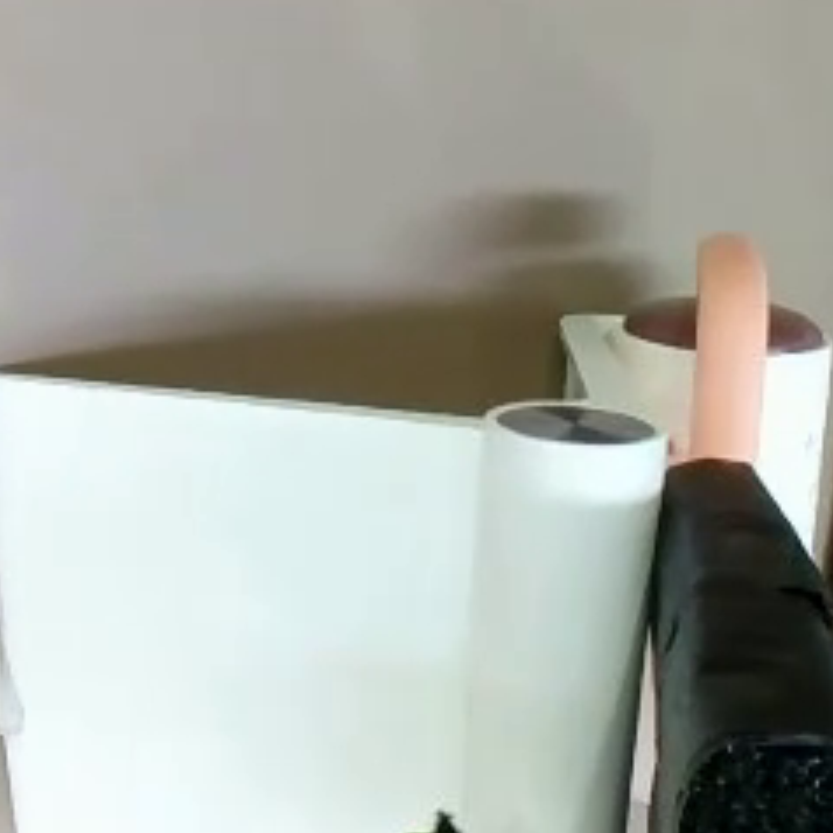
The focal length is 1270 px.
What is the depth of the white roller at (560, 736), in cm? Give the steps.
Physical size ≈ 2.4 cm
Edge pixels: (467, 729), (631, 743)
Apparent size = √((631 - 467)² + (743 - 729)²) = 165 px
Depth = focal length × physical size / apparent size = 1270 × 2.4 / 165 = 18.5 cm
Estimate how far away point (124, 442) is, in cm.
19.0
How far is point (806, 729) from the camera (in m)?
0.117
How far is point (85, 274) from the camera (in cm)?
20.0
